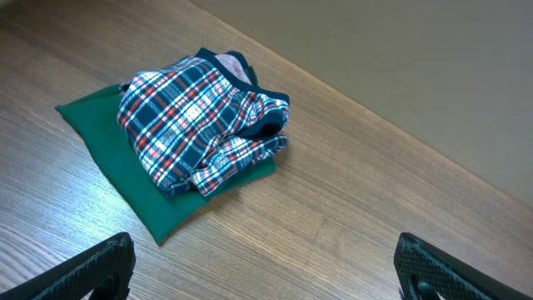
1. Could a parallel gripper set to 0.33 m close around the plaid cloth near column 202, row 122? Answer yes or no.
Yes.
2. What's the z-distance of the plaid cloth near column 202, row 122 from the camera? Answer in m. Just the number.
0.347
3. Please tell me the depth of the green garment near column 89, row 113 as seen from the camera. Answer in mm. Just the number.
380
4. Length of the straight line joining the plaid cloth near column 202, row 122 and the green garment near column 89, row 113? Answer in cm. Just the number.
17.3
